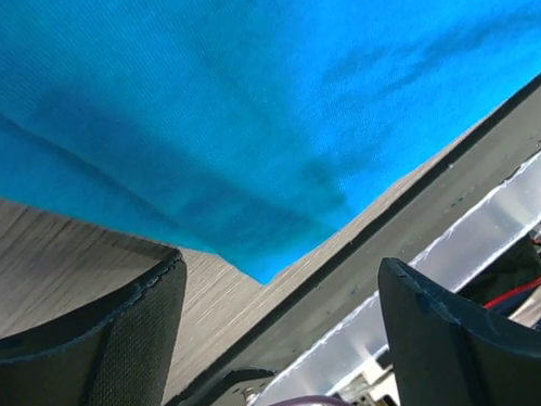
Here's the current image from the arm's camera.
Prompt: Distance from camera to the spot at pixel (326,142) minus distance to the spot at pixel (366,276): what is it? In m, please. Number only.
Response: -0.181

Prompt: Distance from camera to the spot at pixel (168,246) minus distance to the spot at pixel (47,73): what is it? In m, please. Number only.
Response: 0.071

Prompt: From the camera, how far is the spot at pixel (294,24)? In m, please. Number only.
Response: 0.088

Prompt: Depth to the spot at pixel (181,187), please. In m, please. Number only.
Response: 0.107

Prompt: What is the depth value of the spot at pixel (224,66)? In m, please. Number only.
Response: 0.087

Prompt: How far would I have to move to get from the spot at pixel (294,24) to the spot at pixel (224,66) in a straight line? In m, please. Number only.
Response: 0.017

